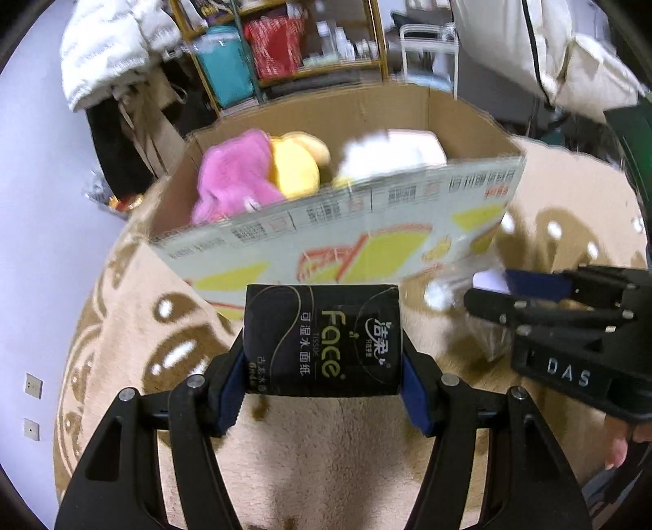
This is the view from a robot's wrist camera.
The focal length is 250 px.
Along the camera's viewing axis, pixel (x=488, y=193) is 6 in out.
The open cardboard box located at (x=367, y=240) has a depth from the camera of 6 in.
Taking depth into account, the rug you see shelves located at (x=299, y=448) and pixel (x=236, y=235) are 6 in apart.
The z-distance from the camera to the rug you see shelves located at (x=299, y=448) is 6 in.
The straight-line distance between pixel (x=289, y=174) and the open cardboard box located at (x=367, y=240) is 4 in.
